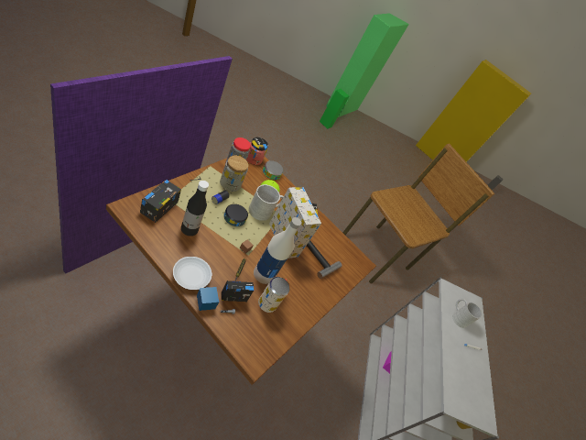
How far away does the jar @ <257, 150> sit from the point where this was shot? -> 1.64 meters.
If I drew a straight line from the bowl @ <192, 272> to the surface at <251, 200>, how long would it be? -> 0.42 meters.
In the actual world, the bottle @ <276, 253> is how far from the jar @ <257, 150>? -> 0.58 meters.
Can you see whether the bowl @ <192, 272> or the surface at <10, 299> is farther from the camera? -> The surface at <10, 299>.
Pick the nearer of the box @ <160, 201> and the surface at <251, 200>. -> The box @ <160, 201>.
